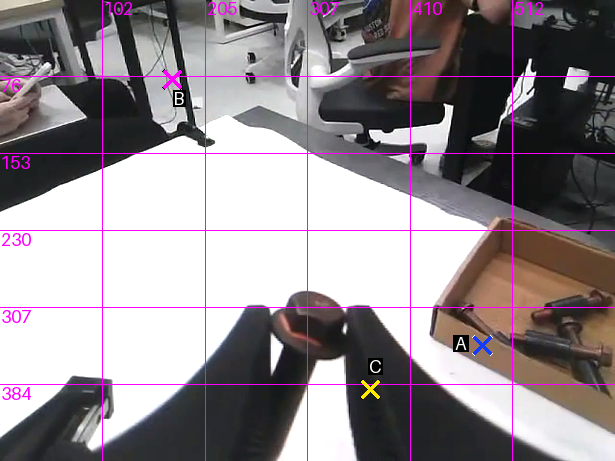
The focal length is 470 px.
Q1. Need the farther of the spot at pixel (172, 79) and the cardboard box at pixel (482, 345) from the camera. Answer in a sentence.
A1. Checking the spot at pixel (172, 79) against the cardboard box at pixel (482, 345), the farther from the camera turns out to be the spot at pixel (172, 79).

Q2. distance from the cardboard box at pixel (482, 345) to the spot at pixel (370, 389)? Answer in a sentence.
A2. From the cardboard box at pixel (482, 345) to the spot at pixel (370, 389) it is 333 millimeters.

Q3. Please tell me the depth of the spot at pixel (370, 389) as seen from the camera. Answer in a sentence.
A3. The estimated depth of the spot at pixel (370, 389) from the camera is 86 millimeters.

